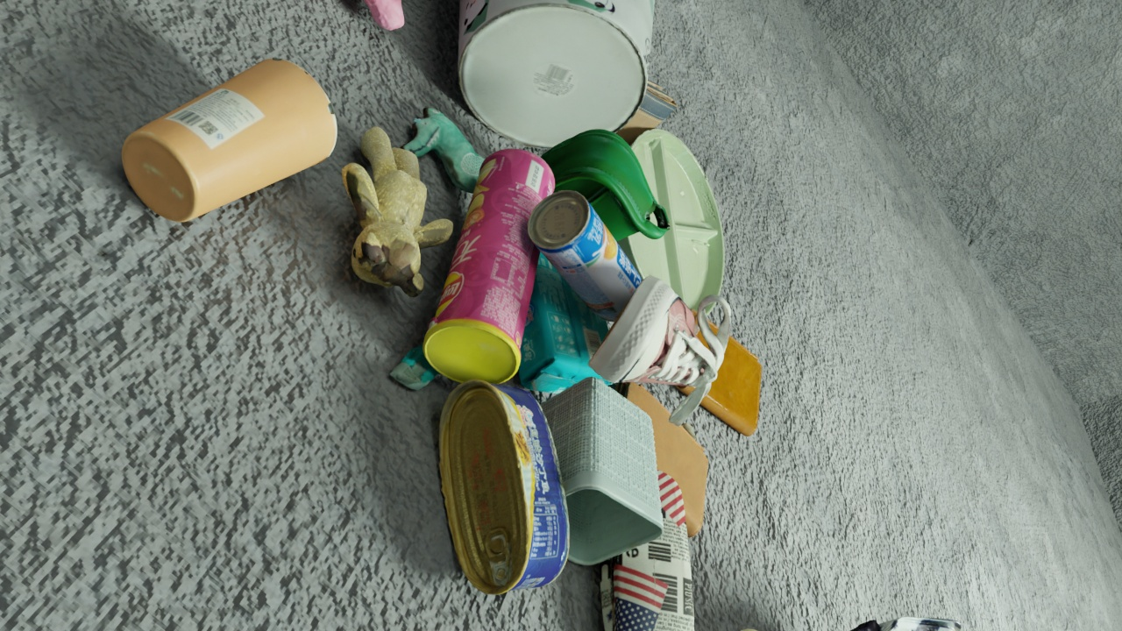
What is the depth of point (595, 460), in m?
0.592
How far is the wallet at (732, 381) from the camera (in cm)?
92.2
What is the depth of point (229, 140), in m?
0.486
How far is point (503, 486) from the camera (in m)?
0.544
